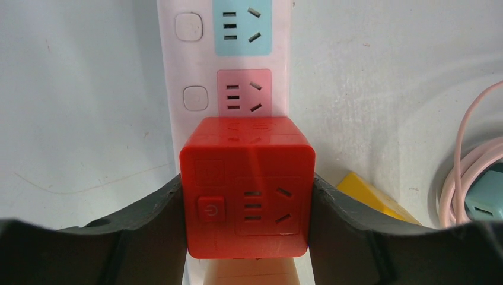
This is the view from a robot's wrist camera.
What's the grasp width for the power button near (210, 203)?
about 1.2 cm
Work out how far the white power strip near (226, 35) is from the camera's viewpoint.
about 14.7 cm
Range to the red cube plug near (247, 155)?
about 10.8 cm
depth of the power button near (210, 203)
about 11.1 cm
